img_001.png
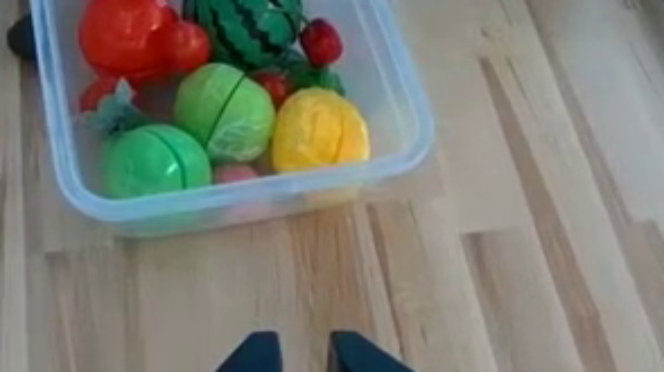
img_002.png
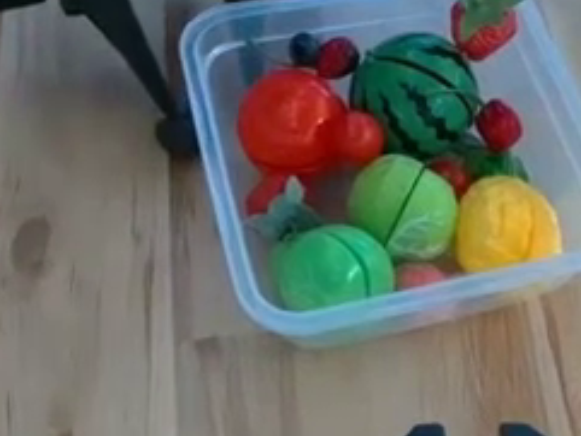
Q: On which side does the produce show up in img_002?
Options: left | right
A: right
